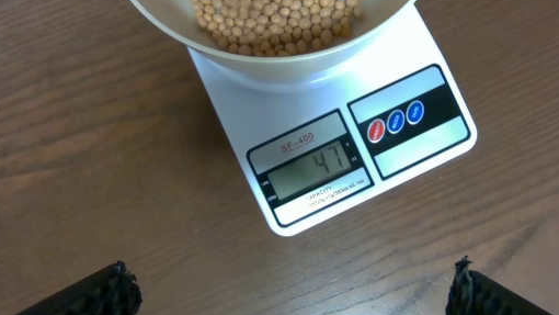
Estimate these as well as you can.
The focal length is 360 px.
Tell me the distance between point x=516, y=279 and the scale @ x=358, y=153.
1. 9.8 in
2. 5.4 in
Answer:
2.
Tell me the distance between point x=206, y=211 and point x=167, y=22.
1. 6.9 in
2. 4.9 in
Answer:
2.
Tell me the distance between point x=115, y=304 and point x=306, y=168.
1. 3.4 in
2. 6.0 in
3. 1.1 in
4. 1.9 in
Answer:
2.
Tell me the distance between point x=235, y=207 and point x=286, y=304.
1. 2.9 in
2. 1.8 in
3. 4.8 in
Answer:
1.
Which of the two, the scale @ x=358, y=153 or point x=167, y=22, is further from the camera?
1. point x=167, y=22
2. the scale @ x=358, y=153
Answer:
2.
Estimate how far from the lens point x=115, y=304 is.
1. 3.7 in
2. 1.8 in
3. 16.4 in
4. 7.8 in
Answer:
1.
